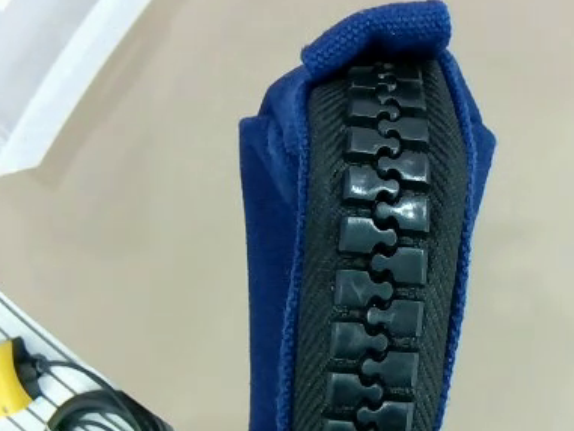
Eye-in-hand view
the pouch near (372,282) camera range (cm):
7
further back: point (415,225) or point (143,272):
point (143,272)
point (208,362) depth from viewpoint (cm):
39
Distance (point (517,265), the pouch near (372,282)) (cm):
33
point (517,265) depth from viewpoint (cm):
37
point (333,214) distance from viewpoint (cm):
8
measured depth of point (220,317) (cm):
39
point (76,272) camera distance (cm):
40
